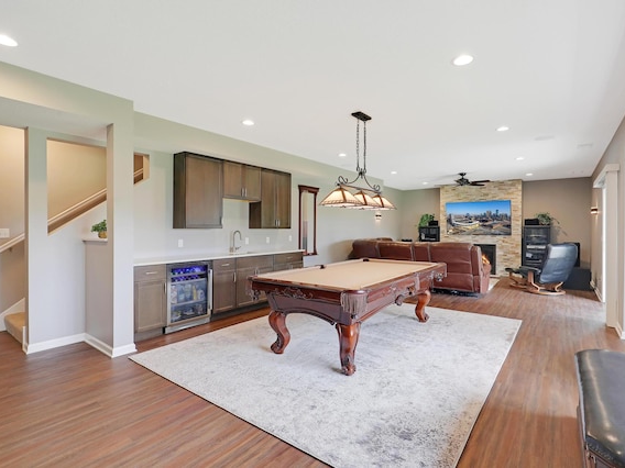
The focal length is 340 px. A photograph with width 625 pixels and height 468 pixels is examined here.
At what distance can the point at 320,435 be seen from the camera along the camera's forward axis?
6.99 feet

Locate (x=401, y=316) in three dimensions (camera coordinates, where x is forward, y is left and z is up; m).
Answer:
(4.90, -1.30, -1.22)

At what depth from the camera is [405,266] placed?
15.3ft

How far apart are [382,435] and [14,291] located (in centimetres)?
507

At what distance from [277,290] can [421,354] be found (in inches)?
64.5

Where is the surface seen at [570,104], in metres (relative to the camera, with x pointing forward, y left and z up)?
(3.54, -2.80, 1.40)

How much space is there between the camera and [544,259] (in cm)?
617

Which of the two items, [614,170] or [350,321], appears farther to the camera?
[614,170]

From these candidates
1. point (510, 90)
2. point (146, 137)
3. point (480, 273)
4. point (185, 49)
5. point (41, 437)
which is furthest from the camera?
point (480, 273)

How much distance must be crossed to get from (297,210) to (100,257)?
12.6 ft

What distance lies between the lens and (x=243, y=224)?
19.4 feet

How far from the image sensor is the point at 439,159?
21.2ft

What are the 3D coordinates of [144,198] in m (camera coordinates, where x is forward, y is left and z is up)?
(4.63, 2.23, 0.48)

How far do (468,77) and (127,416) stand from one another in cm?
381

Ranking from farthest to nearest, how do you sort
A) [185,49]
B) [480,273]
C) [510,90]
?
[480,273], [510,90], [185,49]

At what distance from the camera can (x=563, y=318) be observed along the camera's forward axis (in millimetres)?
4797

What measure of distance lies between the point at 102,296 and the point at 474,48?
13.8 ft

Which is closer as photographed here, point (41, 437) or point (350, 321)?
point (41, 437)

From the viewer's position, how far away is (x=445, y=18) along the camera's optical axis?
2.12 m

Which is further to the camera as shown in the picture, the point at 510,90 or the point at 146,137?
the point at 146,137

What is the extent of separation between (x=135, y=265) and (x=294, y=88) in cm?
263

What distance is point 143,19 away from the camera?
7.39ft

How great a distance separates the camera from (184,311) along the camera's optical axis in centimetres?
445
